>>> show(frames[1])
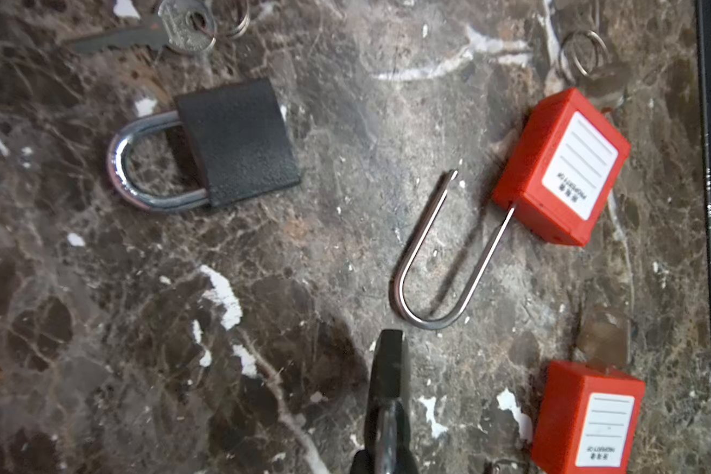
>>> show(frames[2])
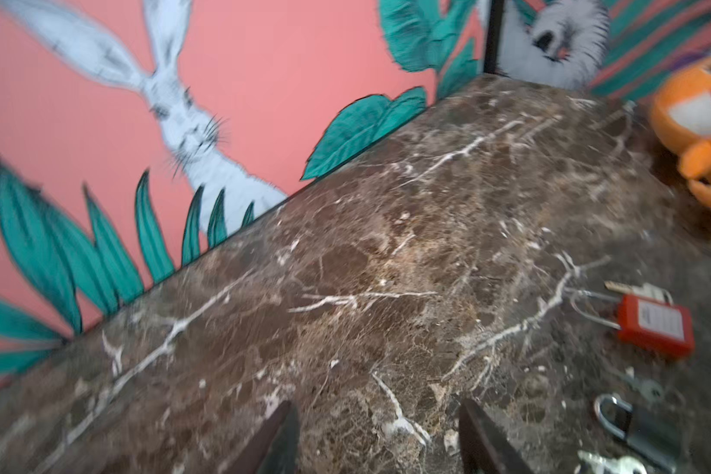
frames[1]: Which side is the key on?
left
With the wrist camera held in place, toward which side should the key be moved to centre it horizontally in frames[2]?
left
